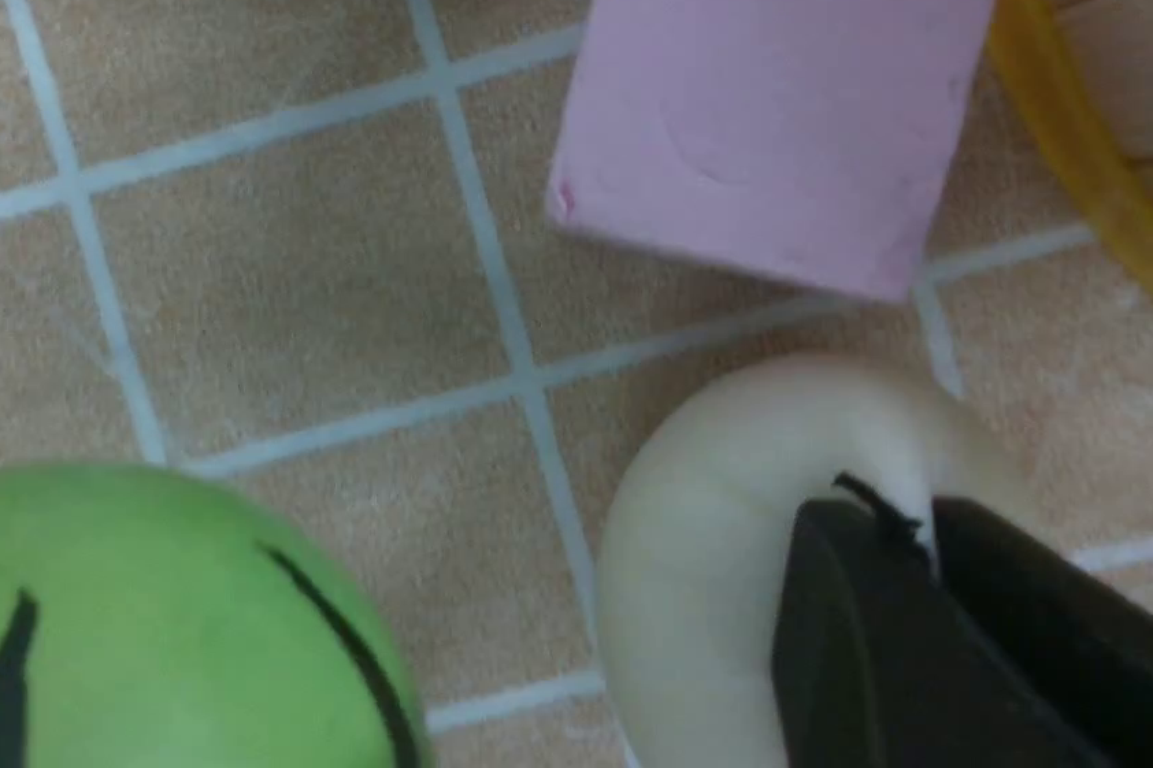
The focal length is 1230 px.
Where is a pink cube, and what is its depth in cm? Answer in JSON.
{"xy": [786, 23], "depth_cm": 11.4}
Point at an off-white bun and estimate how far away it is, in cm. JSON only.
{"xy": [811, 416], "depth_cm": 12.3}
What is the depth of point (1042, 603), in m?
0.10
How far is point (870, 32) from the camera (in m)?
0.11
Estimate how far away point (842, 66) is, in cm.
11.4
